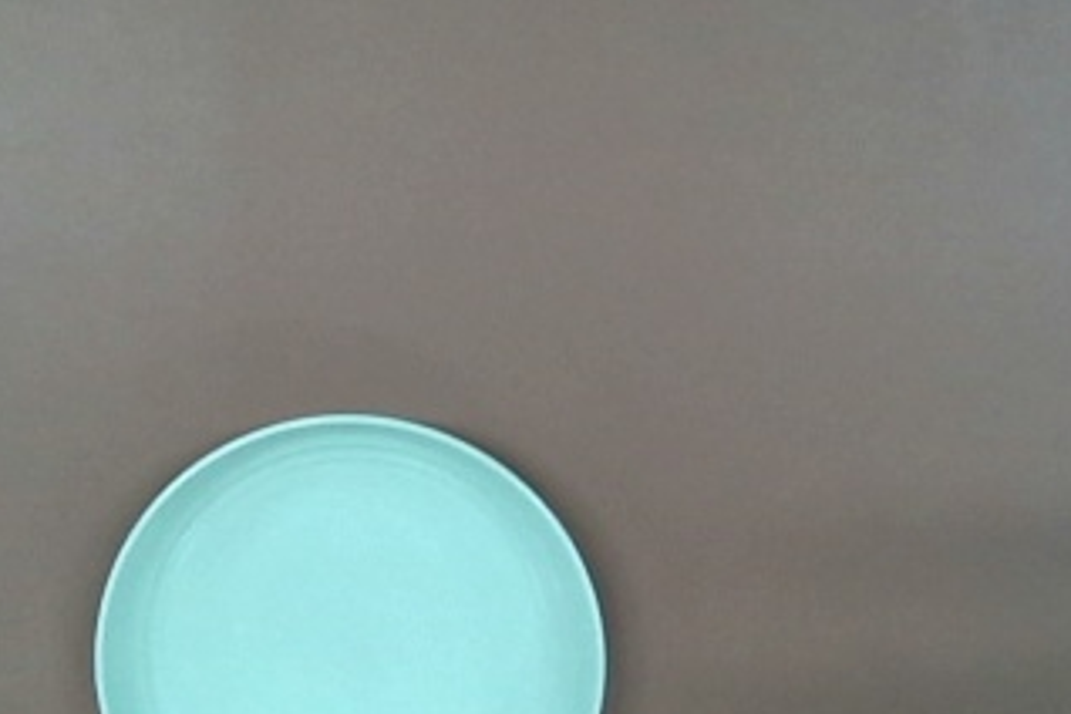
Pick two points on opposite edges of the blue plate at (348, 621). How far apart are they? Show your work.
Actual size: about 19.6 cm
Edge pixels: (100, 638), (600, 684)
Size in pixels = sqrt((600 - 100)^2 + (684 - 638)^2) = 502 px
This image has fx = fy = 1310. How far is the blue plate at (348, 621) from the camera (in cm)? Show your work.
Distance = focal length * actual size / size in pixels = 1310 * 19.6 / 502 = 51.1 cm
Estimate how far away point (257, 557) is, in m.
0.52
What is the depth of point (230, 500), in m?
0.51
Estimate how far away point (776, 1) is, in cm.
50.3
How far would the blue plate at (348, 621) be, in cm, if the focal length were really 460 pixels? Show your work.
Distance = focal length * actual size / size in pixels = 460 * 19.6 / 502 = 18.0 cm
